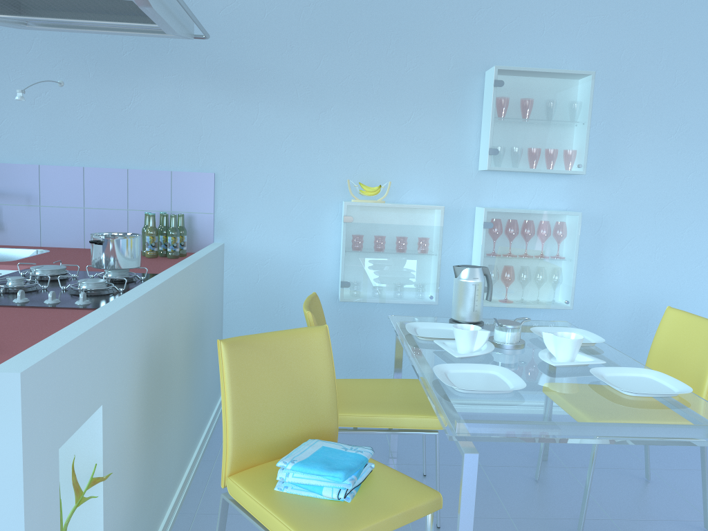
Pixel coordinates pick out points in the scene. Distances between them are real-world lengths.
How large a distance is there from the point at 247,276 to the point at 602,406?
5.93 feet

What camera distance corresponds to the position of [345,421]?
6.43 ft

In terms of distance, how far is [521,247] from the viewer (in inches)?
110

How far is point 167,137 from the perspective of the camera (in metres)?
2.79

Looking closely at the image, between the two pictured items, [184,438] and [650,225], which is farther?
[650,225]

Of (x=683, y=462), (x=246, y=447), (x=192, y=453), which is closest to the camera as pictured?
(x=246, y=447)

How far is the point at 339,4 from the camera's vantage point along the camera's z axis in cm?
275

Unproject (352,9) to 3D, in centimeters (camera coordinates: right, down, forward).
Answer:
(0, -115, 276)

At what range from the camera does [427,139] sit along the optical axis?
9.37 feet

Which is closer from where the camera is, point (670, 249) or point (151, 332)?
point (151, 332)

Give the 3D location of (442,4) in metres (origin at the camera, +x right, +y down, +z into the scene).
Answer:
(0.40, -1.18, 2.78)

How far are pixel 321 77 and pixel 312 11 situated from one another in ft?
0.94

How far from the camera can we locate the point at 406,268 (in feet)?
9.09

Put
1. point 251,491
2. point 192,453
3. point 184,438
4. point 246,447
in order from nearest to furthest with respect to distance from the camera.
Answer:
point 251,491 → point 246,447 → point 184,438 → point 192,453

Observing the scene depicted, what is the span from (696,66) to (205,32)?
88.9 inches

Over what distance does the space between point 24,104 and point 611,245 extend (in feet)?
9.19

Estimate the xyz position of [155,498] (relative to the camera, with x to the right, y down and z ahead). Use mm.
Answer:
(-570, 670, 1766)

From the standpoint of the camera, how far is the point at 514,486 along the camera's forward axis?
2.31 m

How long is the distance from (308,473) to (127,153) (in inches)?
75.6

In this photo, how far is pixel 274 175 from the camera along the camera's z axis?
9.32 ft

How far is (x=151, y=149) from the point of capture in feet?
9.17

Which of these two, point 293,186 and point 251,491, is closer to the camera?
point 251,491

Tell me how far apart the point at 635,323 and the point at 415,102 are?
60.3 inches
